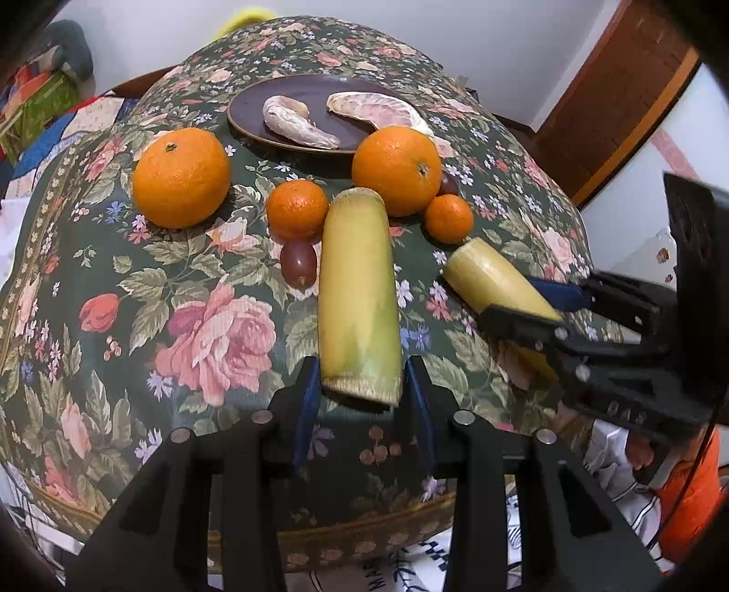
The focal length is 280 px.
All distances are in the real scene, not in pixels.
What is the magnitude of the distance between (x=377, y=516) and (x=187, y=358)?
0.114 m

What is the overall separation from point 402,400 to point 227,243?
129 millimetres

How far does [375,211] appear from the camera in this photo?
0.146m

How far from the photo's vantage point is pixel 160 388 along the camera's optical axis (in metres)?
0.098

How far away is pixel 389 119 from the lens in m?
0.213

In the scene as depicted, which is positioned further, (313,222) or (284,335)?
(313,222)

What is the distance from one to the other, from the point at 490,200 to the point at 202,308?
0.786 feet

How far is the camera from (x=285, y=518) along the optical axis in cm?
8.9

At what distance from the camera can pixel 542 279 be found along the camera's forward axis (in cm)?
15.4

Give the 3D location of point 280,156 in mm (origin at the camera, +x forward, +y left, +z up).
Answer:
(194, 67, 107)

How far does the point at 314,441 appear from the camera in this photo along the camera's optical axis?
108 millimetres

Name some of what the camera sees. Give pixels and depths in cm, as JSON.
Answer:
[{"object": "dark grape", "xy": [298, 262], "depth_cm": 13.8}, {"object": "dark plate", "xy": [246, 114], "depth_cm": 20.1}]

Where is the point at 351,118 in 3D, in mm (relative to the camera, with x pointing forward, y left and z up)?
(237, 14, 172)

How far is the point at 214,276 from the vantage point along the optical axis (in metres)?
0.135

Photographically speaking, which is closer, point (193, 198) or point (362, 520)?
point (362, 520)

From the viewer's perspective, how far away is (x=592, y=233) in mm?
973

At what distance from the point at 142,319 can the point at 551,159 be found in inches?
92.04
